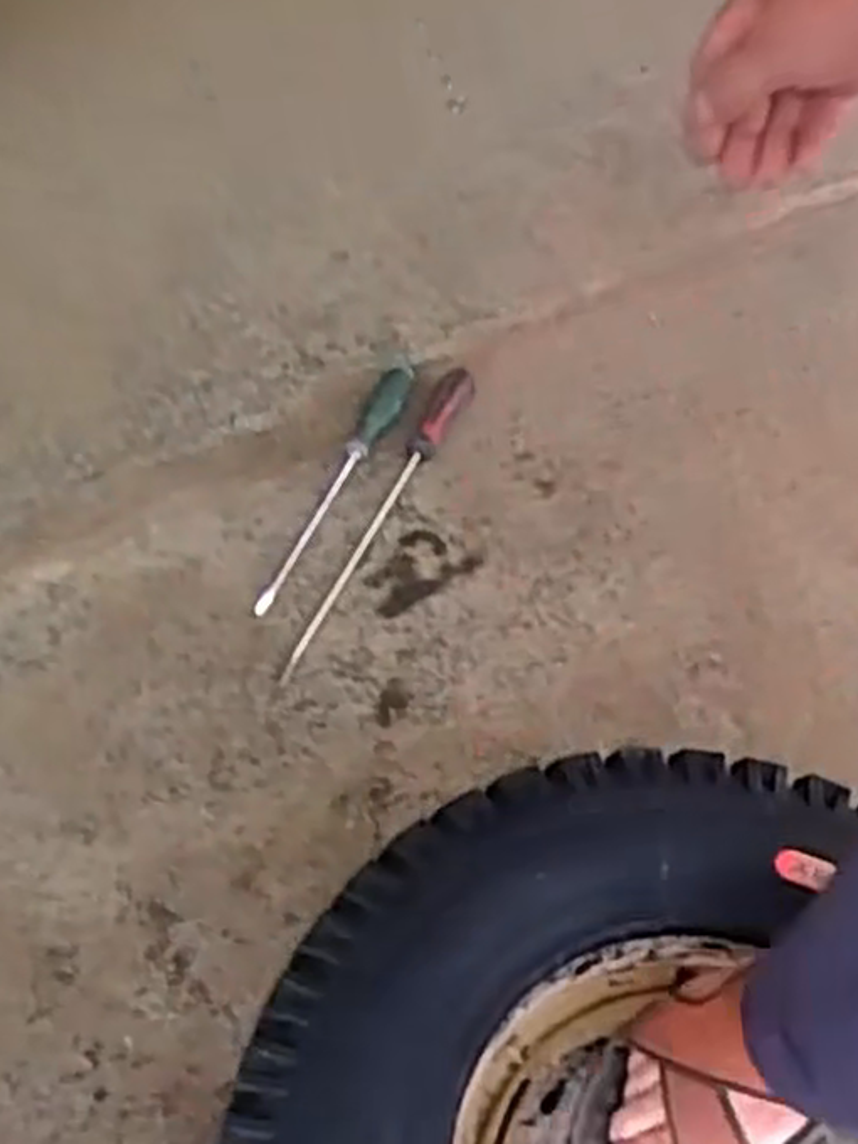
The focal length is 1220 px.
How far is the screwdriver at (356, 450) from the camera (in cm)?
113.1
